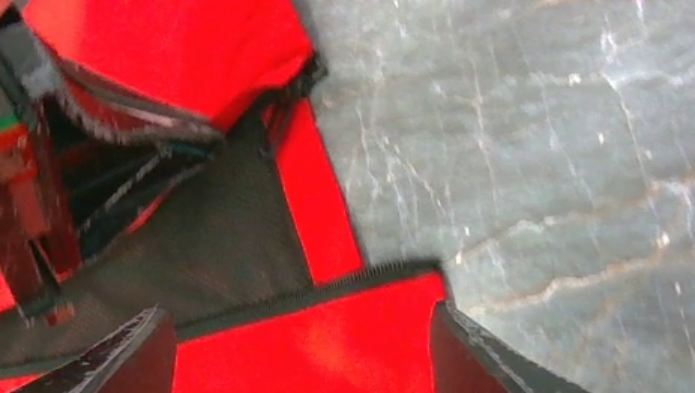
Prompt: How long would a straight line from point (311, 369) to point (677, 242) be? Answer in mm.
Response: 130 mm

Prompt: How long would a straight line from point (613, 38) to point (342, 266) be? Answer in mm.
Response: 119 mm

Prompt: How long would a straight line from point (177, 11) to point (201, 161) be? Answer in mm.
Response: 77 mm

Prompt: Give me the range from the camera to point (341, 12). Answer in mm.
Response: 270 mm

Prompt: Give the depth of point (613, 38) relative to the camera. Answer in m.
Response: 0.215 m

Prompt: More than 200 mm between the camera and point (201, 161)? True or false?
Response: true

